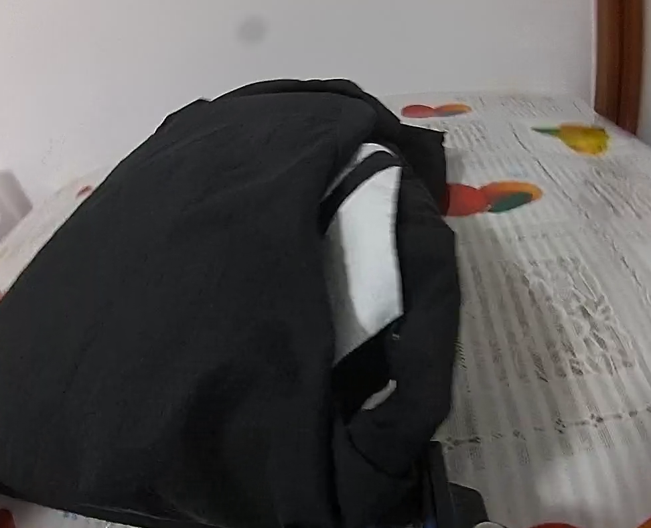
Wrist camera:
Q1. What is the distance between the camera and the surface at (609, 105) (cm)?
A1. 45.5 cm from the camera.

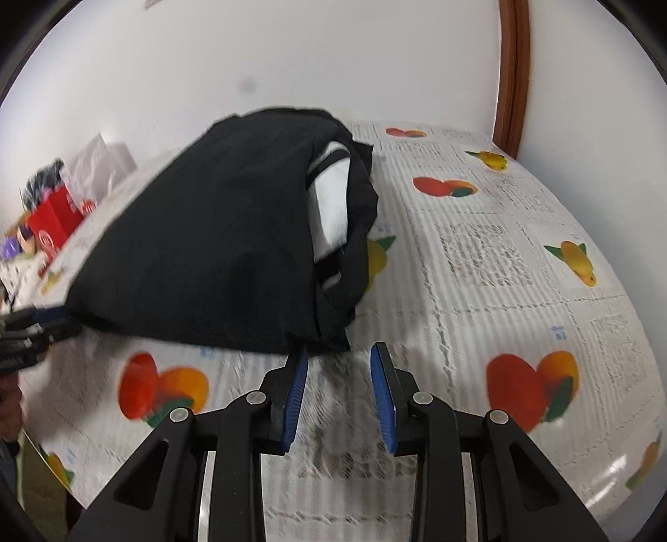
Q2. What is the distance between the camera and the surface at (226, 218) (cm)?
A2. 16.0 cm from the camera.

